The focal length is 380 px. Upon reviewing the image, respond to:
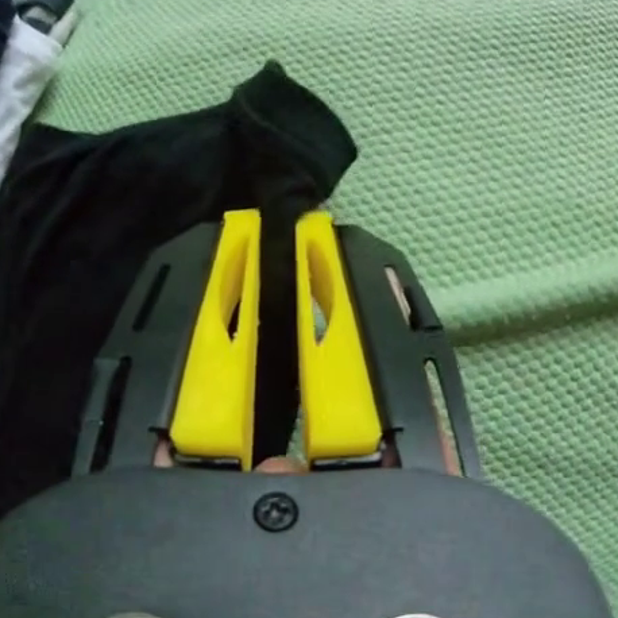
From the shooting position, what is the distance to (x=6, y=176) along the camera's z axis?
213 millimetres

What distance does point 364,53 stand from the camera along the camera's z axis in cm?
17.9

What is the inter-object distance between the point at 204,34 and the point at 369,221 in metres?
0.167

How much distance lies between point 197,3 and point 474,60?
0.194 meters

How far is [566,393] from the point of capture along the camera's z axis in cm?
16.1

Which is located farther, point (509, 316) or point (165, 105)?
point (165, 105)

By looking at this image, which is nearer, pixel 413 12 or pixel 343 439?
pixel 343 439

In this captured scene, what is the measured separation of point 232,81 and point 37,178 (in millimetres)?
150

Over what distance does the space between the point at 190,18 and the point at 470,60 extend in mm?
188

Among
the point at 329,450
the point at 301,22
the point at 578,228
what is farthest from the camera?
the point at 301,22

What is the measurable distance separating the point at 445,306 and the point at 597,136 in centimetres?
12.9

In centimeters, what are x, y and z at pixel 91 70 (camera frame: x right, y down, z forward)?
(-16.4, -16.9, 21.3)

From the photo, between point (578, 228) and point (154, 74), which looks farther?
point (154, 74)

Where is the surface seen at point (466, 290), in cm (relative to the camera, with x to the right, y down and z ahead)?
(7.3, -0.6, 16.8)

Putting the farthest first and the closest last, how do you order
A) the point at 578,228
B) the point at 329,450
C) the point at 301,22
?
the point at 301,22, the point at 578,228, the point at 329,450

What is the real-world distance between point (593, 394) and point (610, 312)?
0.041 metres

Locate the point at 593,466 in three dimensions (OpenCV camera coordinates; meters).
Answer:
(0.143, 0.088, 0.157)

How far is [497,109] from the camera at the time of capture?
168mm

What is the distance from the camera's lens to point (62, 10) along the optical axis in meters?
0.204

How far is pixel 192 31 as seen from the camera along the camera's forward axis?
7.78 inches

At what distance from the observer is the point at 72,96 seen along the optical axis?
0.215m

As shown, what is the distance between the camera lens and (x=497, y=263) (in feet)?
0.550

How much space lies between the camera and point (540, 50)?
16.0 centimetres
